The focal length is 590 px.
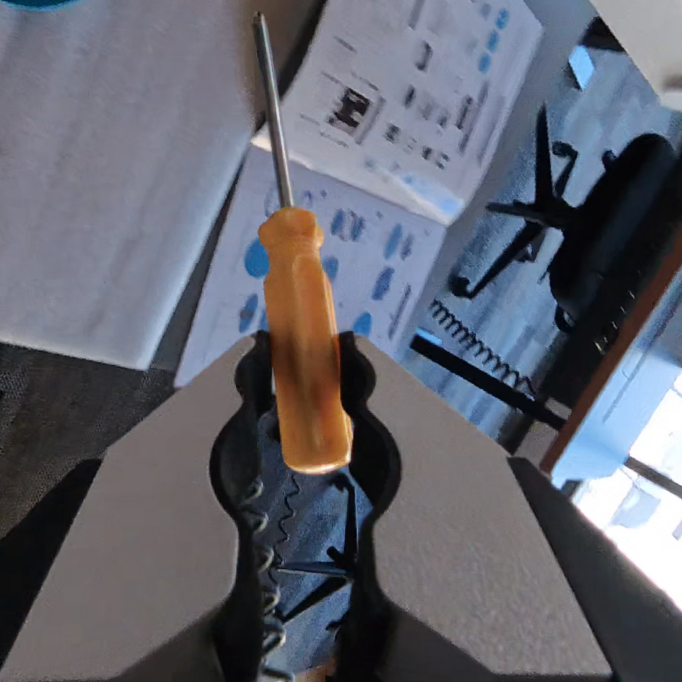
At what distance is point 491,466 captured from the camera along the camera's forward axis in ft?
0.30

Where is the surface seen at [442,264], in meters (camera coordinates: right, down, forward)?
(0.122, -0.089, 0.737)

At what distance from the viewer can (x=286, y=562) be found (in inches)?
86.94

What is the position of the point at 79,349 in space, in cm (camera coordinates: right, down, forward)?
(-19.3, 0.7, 42.5)

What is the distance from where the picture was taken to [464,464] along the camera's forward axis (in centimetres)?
9.3

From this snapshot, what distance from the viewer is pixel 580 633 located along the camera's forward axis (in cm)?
6.7

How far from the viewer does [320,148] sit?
1.629 feet

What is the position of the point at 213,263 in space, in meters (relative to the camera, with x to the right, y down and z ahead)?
(-0.105, -0.061, 0.483)

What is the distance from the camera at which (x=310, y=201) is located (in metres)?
0.53

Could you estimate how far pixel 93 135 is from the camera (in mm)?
373

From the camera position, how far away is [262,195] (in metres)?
0.49

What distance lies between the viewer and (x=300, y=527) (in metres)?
2.19
